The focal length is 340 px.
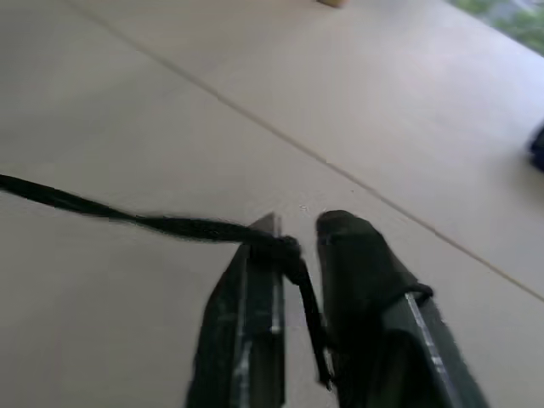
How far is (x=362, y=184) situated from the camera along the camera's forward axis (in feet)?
0.62

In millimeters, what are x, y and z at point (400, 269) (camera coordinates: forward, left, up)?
(68, -27, -13)

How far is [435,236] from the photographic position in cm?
18.0

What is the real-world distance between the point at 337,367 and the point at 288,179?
0.12 meters

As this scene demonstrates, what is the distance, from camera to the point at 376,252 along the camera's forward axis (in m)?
0.07

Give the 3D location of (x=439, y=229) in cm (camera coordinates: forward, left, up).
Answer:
(18.0, -9.2, -1.5)

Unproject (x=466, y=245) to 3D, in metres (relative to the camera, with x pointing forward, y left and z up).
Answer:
(0.182, -0.108, -0.023)

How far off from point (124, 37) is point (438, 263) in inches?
8.65

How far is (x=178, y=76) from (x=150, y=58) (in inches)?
0.84

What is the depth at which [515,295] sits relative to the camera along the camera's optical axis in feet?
0.56

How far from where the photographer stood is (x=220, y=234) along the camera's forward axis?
78 millimetres

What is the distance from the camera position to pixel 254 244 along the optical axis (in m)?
0.07

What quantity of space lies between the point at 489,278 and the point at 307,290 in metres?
0.15

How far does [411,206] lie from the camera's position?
0.19 m

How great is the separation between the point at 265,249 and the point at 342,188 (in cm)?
11.9

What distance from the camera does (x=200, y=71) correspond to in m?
0.20

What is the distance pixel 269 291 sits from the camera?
0.210 ft

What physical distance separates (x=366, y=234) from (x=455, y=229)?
0.14 meters
